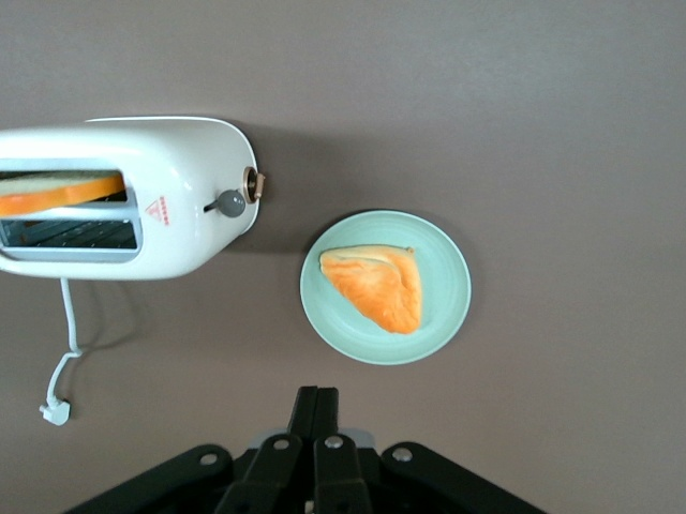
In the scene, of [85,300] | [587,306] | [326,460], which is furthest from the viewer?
[85,300]

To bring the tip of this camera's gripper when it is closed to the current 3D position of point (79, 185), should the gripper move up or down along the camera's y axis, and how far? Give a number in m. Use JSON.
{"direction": "up", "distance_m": 0.108}

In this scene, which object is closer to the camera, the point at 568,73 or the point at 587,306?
the point at 568,73

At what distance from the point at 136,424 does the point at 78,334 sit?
0.165 metres

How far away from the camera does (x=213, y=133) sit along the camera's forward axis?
0.396 metres

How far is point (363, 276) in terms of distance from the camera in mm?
458

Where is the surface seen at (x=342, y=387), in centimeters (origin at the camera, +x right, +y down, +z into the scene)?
(-0.7, 17.7, 56.5)

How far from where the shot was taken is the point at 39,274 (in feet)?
1.205

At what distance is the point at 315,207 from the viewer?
0.482 metres

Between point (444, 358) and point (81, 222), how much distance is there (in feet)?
1.438

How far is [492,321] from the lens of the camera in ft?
1.665

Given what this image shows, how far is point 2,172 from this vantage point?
340mm

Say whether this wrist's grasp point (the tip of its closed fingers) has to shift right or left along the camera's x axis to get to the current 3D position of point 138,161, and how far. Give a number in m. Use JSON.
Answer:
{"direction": "left", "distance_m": 0.152}

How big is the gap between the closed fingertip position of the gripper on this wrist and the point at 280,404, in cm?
46.6

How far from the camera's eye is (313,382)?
1.861ft

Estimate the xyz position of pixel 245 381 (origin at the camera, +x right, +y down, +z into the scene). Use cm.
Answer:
(-14.3, 17.4, 57.9)

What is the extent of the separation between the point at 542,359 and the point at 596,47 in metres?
0.354

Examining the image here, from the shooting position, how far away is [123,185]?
35.0 centimetres

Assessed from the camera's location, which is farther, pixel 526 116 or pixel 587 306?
pixel 587 306

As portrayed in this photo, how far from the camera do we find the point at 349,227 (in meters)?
0.475

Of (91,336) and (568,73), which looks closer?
(568,73)

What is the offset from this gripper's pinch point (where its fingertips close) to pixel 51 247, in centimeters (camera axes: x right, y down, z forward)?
(-25.2, -6.2, 20.8)

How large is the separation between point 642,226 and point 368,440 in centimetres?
42.0

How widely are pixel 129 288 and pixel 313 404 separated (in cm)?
50.0

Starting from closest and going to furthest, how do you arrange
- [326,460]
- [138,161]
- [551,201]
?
[326,460], [138,161], [551,201]

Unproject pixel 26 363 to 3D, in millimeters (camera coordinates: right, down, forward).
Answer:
(-480, 158, 611)

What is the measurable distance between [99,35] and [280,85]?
0.203 m
